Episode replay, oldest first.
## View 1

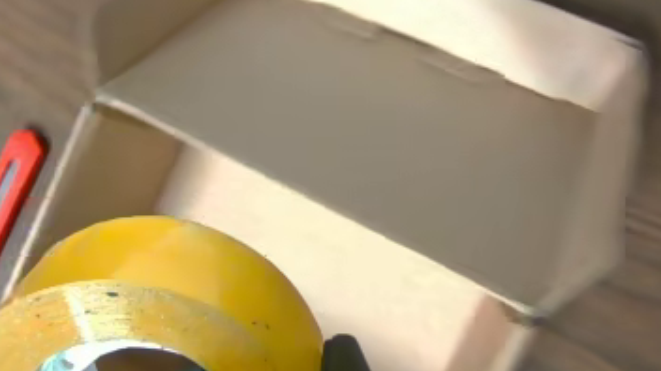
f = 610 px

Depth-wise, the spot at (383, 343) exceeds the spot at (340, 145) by 6.6 cm.
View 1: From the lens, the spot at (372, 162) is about 25.2 cm away.
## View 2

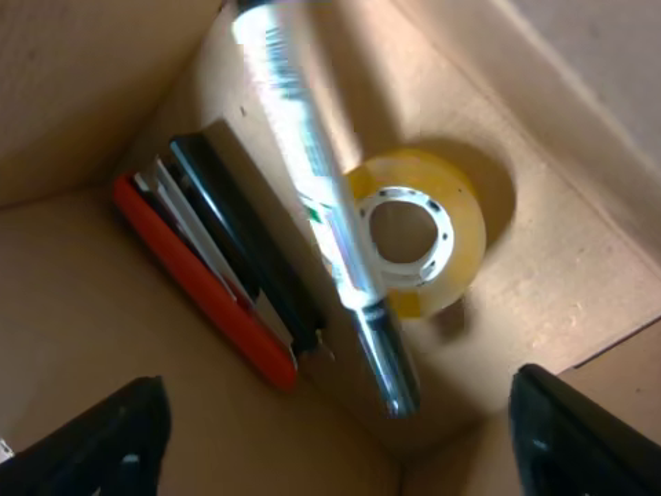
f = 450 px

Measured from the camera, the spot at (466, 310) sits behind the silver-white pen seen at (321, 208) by 3.4 cm.
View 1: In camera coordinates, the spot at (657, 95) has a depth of 30.8 cm.
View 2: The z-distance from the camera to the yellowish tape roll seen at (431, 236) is 16.3 cm.
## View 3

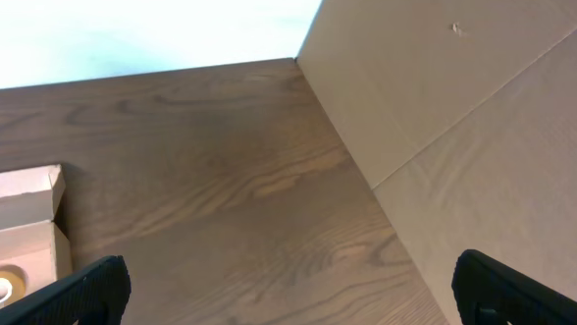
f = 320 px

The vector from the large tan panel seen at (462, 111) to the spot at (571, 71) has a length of 14.4 cm.
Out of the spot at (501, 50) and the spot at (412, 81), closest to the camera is the spot at (501, 50).
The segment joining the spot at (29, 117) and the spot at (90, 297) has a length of 66.3 cm.
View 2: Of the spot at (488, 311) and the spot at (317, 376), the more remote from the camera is the spot at (317, 376).
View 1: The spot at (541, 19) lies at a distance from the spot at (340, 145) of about 11.8 cm.
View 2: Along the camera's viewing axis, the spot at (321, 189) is 13.4 cm out.
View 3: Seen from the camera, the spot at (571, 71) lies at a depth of 38.4 cm.
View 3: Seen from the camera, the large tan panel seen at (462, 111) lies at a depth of 51.1 cm.
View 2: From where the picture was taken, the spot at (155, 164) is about 17.6 cm away.
